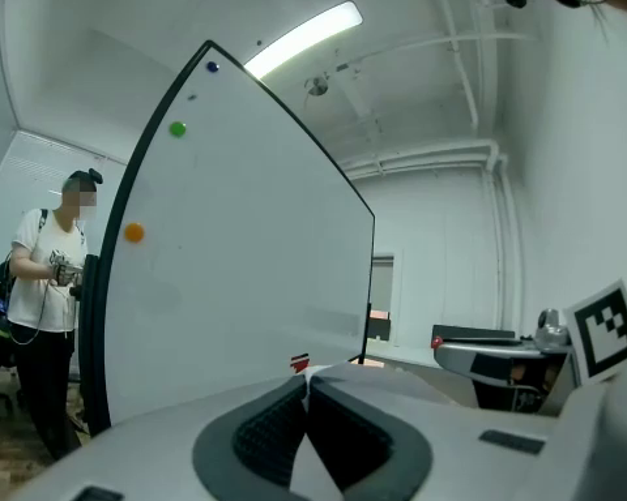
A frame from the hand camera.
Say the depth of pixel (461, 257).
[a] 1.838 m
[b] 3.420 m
[a] 1.838 m
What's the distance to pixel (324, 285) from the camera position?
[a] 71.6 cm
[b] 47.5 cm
[a] 71.6 cm
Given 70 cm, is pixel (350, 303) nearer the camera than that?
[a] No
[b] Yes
[a] No
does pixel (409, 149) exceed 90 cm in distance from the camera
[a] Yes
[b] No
[a] Yes
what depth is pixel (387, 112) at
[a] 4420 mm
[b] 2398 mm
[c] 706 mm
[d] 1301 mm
[b] 2398 mm
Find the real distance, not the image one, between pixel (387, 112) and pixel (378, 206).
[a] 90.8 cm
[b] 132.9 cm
[b] 132.9 cm
